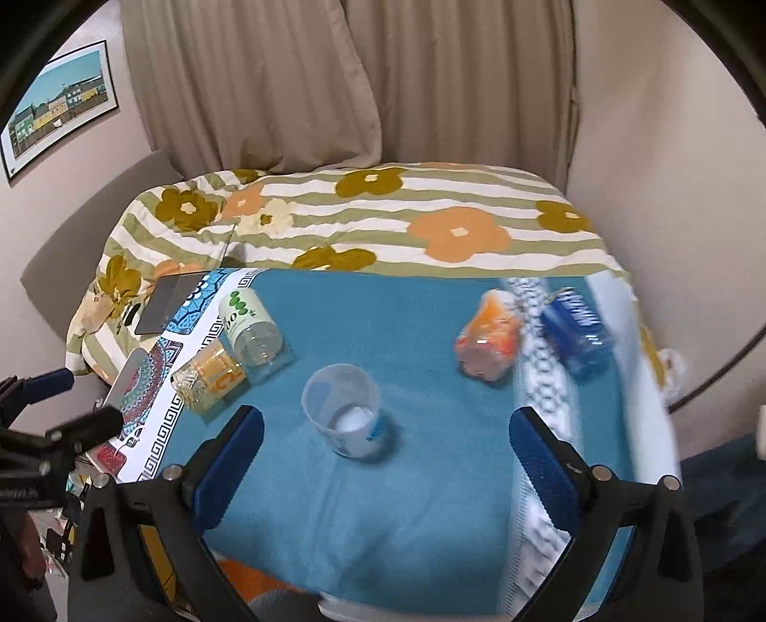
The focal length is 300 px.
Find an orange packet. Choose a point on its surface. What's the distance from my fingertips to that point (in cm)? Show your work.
Where the fingertips would meet: at (386, 407), depth: about 12.9 cm
Orange packet: at (489, 340), depth: about 26.4 cm
Forward = object depth - fingertip depth = 26.4 - 12.9 = 13.5 cm
Right of the fingertips: about 9.7 cm
Down from the fingertips: about -2.3 cm
Distance = sqrt(forward^2 + right^2 + down^2) = sqrt(13.5^2 + 9.7^2 + (-2.3)^2) = 16.8 cm
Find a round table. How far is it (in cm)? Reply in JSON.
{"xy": [431, 503], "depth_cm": 22.5}
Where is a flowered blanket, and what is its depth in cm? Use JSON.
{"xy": [364, 220], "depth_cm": 87.4}
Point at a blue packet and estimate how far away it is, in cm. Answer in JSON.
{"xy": [577, 332], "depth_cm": 26.1}
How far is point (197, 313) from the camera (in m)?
0.417
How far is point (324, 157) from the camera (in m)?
1.262
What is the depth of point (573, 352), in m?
0.267
